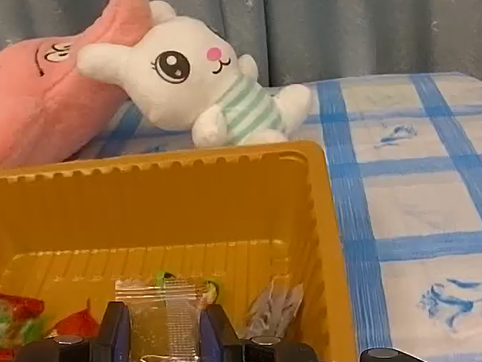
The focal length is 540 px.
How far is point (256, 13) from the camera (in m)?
0.627
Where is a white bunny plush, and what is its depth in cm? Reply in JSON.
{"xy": [183, 75], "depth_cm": 41.4}
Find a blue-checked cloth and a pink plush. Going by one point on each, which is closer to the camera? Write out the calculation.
Blue-checked cloth: pixel (481, 263), depth ≈ 31.3 cm
Pink plush: pixel (31, 111), depth ≈ 46.6 cm
Comparison: 31.3 < 46.6
Closer: blue-checked cloth
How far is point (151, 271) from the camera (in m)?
0.371
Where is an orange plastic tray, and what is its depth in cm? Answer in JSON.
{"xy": [246, 214], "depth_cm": 36.7}
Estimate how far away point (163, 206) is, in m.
0.375
